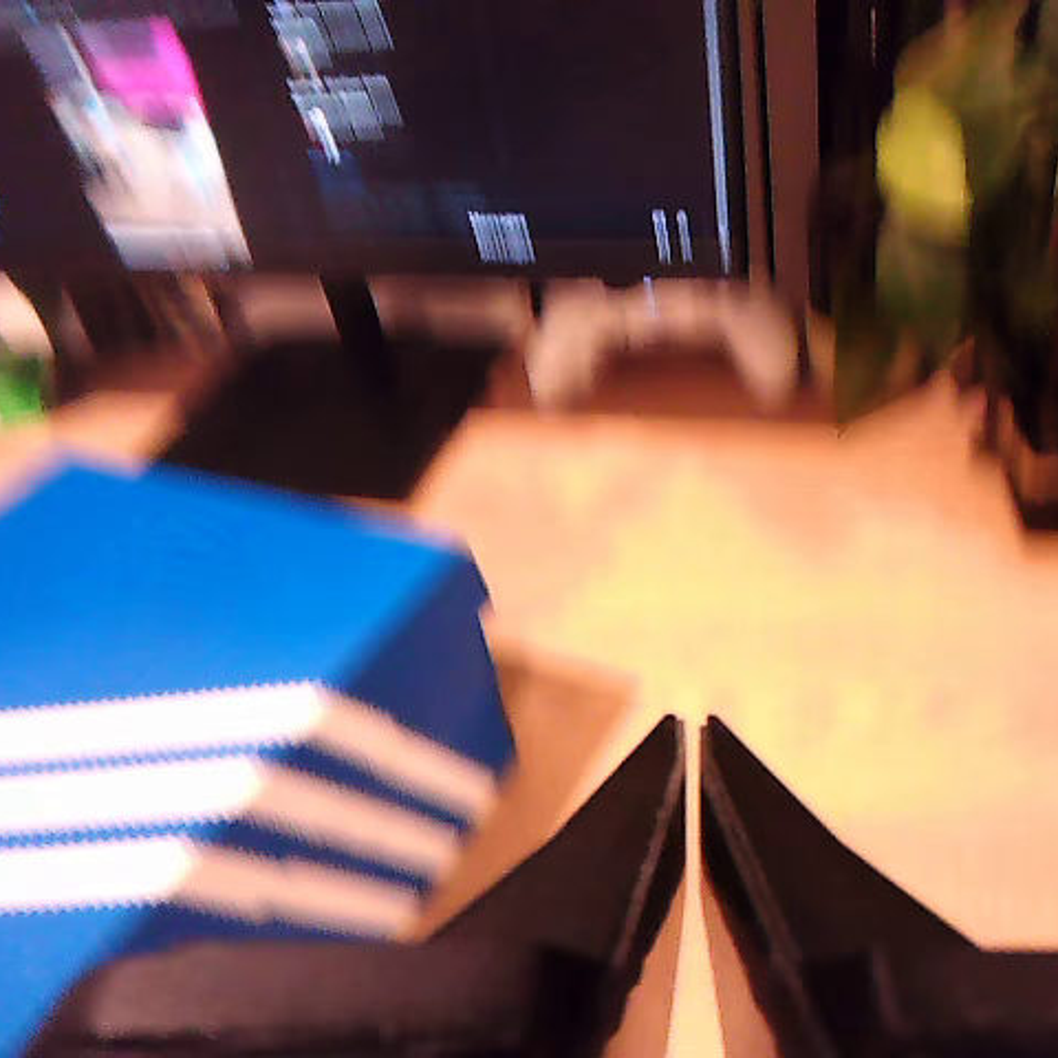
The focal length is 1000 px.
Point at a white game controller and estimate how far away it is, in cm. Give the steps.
Location: (589, 320)
Endpoints: (530, 344), (796, 346)
Span in the image = √((796 - 530)² + (346 - 344)²) = 266 px
Real span ≈ 15.6 cm
Distance from the camera = focal length × real span / span in the image = 1000 × 15.6 / 266 = 58.6 cm
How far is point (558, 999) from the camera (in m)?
0.06
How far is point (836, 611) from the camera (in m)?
0.44
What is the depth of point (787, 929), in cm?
8.1
